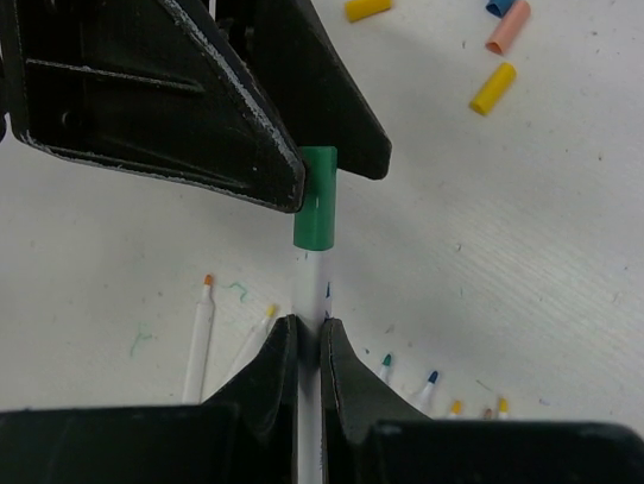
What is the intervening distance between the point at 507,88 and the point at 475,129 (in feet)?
0.10

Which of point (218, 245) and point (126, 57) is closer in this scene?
point (126, 57)

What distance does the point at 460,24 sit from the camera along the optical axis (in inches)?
11.81

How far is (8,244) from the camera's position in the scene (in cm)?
39.1

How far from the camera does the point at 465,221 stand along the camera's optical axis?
0.29 metres

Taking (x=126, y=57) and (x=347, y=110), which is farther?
(x=347, y=110)

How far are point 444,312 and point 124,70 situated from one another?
0.736ft

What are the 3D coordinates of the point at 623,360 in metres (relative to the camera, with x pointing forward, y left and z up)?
(0.254, -0.165, -0.065)

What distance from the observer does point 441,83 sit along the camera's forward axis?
0.982 ft

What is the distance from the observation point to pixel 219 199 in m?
0.34

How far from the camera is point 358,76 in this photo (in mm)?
316

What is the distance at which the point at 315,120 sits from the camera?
0.503 ft

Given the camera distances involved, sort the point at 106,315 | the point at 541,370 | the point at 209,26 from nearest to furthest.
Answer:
1. the point at 209,26
2. the point at 541,370
3. the point at 106,315

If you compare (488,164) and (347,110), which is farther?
(488,164)

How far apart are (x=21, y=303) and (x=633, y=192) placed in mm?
448

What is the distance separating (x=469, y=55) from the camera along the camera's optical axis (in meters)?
0.30

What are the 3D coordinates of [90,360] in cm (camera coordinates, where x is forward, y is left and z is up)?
(35.4, 17.9, -9.2)

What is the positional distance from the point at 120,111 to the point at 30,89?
0.02m

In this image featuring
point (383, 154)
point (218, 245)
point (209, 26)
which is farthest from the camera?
point (218, 245)

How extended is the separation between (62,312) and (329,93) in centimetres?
32.0

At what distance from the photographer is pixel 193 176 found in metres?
0.12

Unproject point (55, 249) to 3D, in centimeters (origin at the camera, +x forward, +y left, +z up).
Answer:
(37.6, 21.8, -0.6)

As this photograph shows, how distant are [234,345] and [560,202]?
0.738ft
